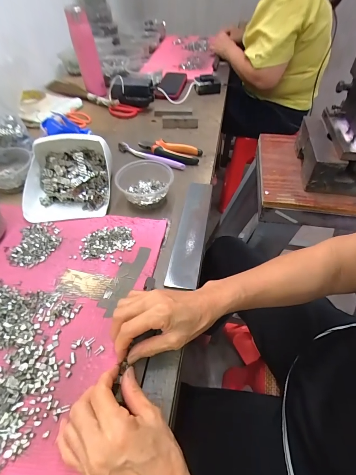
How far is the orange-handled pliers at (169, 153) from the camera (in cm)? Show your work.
Edge pixels: (138, 142), (199, 161)
Real size across the line of sight ≈ 14.9 cm
Apparent size = √((199 − 138)² + (161 − 142)²) = 64 px
Focal length ≈ 260 px
Depth = focal length × real size ÷ apparent size = 260 × 14.9 ÷ 64 = 60.5 cm
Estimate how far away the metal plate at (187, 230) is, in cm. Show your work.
Edge pixels: (205, 184), (179, 289)
Real size across the line of sight ≈ 19.5 cm
Apparent size = √((205 − 179)² + (289 − 184)²) = 108 px
Depth = focal length × real size ÷ apparent size = 260 × 19.5 ÷ 108 = 46.9 cm
